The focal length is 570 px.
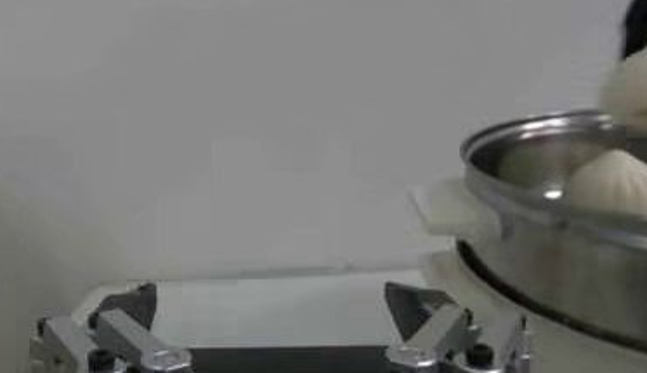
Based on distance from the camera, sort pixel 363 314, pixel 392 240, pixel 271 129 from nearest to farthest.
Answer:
pixel 363 314
pixel 271 129
pixel 392 240

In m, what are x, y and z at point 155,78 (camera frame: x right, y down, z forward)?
(-0.206, -0.132, 0.673)

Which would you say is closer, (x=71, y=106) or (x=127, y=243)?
(x=71, y=106)

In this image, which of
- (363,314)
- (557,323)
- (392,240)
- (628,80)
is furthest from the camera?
(392,240)

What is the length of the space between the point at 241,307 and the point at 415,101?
31.9 centimetres

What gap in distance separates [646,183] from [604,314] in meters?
0.189

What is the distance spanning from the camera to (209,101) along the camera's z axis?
2.245ft

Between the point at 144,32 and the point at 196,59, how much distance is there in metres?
0.071

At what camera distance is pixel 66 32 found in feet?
2.134

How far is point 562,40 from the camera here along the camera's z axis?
0.684 metres

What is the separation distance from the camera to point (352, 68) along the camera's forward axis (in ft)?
2.236

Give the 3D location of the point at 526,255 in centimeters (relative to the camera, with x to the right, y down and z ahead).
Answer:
(11.6, 4.0, 35.3)

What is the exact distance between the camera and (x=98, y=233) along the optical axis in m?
0.726

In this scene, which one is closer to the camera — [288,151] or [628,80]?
[628,80]

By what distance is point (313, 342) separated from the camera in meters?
0.599

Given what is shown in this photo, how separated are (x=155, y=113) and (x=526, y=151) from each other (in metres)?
0.422

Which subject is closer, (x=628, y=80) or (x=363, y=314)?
(x=628, y=80)

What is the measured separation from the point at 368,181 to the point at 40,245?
443 millimetres

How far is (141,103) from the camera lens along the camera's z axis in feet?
2.233

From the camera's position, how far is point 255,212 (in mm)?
729

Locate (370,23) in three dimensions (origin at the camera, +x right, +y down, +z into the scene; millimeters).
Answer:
(52, -189, 667)

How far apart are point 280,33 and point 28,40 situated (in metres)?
0.310

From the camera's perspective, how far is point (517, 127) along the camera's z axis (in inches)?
20.10
